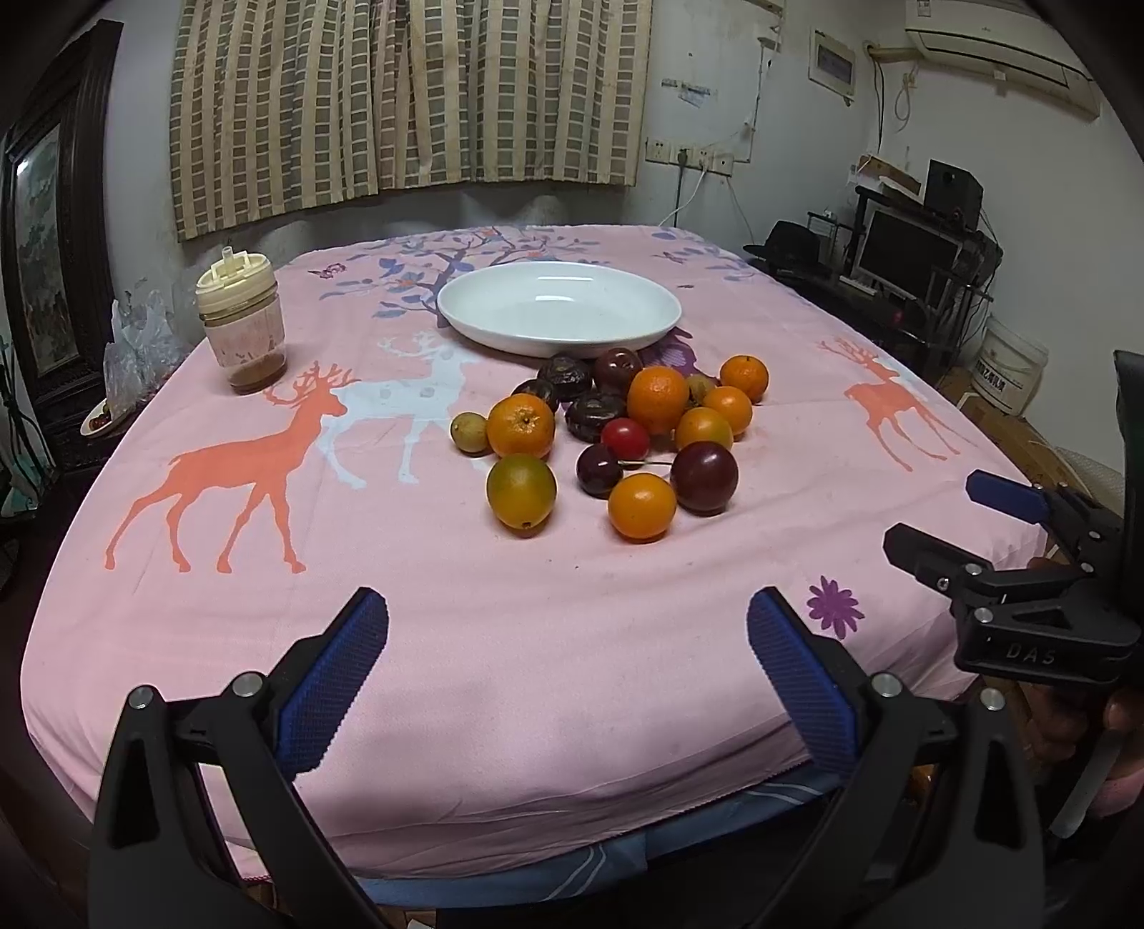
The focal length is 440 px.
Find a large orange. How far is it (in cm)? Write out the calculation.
Position in the image: (522, 424)
Endpoints: (487, 425), (555, 426)
Span in pixels = sqrt((555 - 487)**2 + (426 - 425)**2) = 68 px
Actual span ~ 4.1 cm
Depth = focal length * actual span / span in pixels = 440 * 4.1 / 68 = 26.5 cm
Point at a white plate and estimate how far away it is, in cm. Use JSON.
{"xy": [526, 308], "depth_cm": 48.0}
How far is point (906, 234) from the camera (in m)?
1.069
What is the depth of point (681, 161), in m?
1.183
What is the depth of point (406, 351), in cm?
39.4
